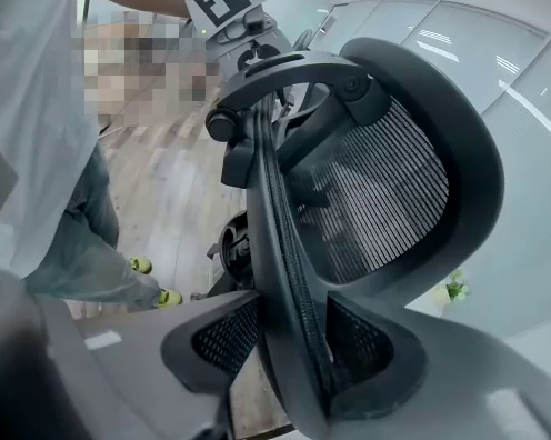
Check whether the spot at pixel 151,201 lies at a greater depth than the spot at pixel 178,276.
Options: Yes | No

Yes

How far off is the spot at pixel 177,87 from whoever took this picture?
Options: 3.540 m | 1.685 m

1.685 m

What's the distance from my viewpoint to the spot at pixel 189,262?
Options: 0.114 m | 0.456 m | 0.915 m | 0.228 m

0.915 m

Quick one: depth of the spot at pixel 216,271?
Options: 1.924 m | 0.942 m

0.942 m

